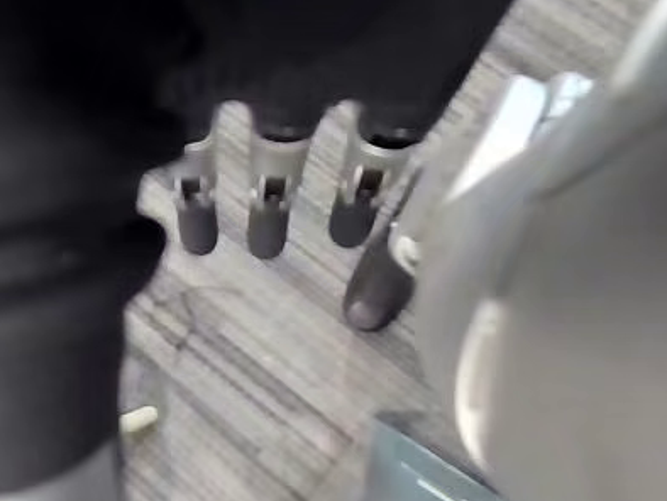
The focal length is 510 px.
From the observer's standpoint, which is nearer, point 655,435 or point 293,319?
point 655,435

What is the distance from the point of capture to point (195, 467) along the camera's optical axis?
24.03 inches

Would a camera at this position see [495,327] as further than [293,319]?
No

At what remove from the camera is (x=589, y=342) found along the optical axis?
78 millimetres

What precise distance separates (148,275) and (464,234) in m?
0.09

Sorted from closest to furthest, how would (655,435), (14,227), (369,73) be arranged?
(14,227) → (655,435) → (369,73)

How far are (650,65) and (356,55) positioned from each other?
1.59 inches

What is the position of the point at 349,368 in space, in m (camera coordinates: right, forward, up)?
(0.018, 0.584, -0.135)

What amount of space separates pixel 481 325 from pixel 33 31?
0.310 feet

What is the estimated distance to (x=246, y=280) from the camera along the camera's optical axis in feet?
1.97

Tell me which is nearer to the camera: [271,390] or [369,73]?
[369,73]

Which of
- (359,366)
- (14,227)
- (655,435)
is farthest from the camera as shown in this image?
(359,366)

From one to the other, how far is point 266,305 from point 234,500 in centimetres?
25.4

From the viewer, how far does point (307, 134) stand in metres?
0.15

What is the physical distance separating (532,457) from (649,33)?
7.0 centimetres

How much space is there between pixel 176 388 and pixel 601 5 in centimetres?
60.3

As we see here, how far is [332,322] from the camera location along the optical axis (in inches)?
23.08

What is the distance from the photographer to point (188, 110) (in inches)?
2.56

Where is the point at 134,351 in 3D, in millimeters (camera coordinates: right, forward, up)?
(-254, 620, -127)

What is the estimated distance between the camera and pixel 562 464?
8.6cm

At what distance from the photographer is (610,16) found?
1.818 ft

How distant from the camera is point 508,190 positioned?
0.12 metres

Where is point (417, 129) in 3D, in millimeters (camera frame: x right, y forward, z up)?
(20, 136, 30)
